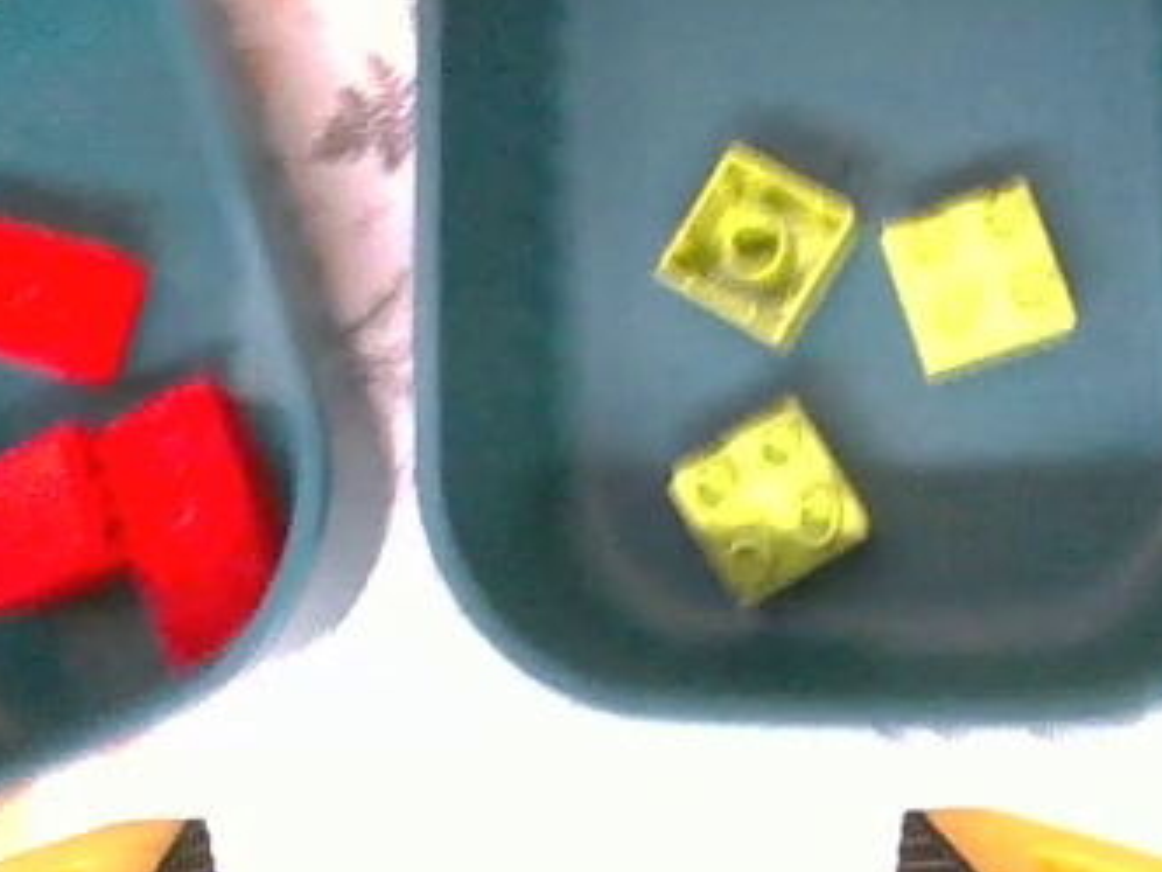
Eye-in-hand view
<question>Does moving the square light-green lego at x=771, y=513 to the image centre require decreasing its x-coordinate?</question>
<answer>Yes.</answer>
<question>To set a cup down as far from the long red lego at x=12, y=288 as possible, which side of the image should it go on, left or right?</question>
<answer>Right.</answer>
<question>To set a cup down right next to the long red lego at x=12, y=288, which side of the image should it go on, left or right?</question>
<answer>Left.</answer>
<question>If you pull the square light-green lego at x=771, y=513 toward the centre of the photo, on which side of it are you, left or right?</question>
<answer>Left.</answer>
